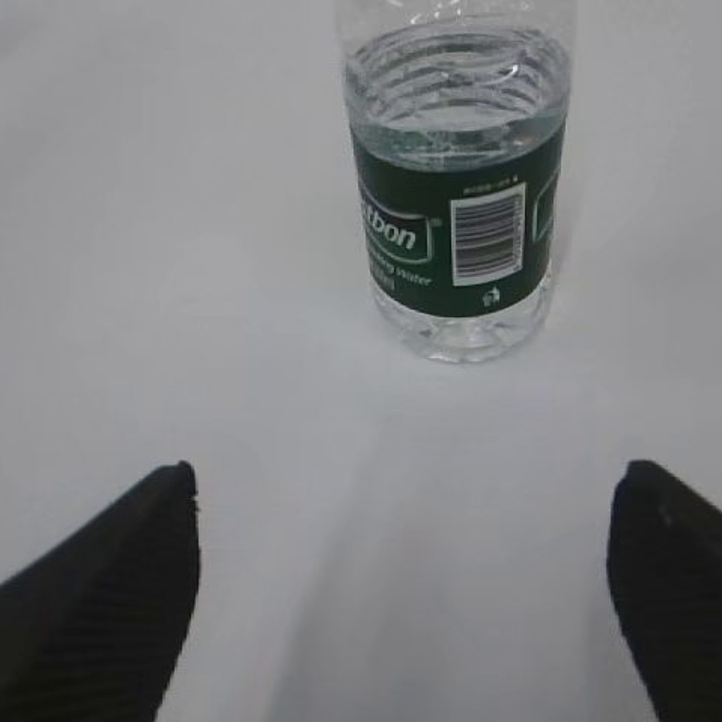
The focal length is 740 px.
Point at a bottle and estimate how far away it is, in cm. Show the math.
Location: (459, 197)
Endpoints: (357, 181), (558, 181)
Span in the image = 558 - 357 = 201 px
Actual span ≈ 5.6 cm
Depth = focal length · actual span / span in the image = 740 · 5.6 / 201 = 20.6 cm
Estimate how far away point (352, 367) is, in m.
0.246
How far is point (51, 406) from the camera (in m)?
0.244
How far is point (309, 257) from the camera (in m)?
0.287
